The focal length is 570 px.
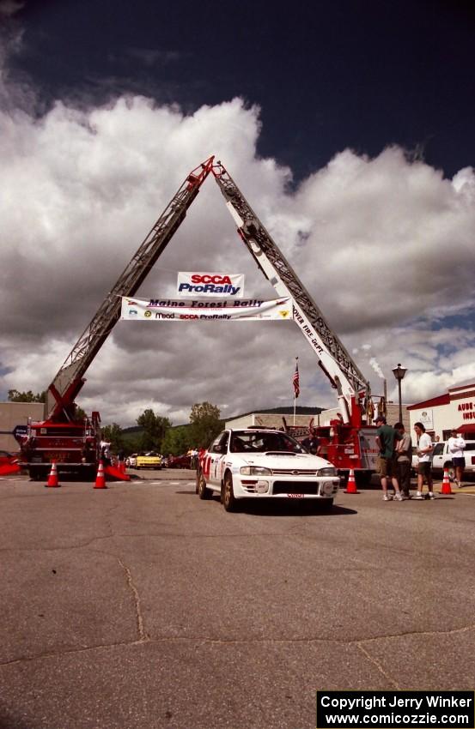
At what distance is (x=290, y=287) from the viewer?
61.5ft

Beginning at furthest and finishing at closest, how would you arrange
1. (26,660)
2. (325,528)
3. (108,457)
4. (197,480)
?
1. (108,457)
2. (197,480)
3. (325,528)
4. (26,660)

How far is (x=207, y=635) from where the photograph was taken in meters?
3.36

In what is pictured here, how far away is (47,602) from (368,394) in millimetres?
14409

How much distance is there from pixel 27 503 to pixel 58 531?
3.82 meters

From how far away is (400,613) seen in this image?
3.73m

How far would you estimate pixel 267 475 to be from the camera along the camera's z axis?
8.78 m

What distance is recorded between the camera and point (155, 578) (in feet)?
15.6

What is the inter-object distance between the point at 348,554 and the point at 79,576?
2587 mm

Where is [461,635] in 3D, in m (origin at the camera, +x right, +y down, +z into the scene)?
(1.31, 1.59, 3.33)

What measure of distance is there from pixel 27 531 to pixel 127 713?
5.34 metres

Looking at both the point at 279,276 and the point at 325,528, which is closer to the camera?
the point at 325,528

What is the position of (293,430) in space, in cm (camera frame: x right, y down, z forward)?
(228, 272, 2323)

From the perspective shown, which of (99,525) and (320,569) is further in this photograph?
(99,525)

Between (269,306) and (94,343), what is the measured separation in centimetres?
621

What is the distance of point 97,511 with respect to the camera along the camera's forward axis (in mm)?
9484

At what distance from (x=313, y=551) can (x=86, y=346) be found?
50.3ft

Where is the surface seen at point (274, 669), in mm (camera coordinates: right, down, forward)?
(186, 1536, 2857)

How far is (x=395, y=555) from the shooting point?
18.4 ft

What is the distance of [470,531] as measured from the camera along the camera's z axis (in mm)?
7266

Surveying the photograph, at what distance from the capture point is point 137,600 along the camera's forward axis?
410 cm

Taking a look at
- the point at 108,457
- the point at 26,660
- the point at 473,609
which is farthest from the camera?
the point at 108,457

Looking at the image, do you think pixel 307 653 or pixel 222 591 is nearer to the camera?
pixel 307 653
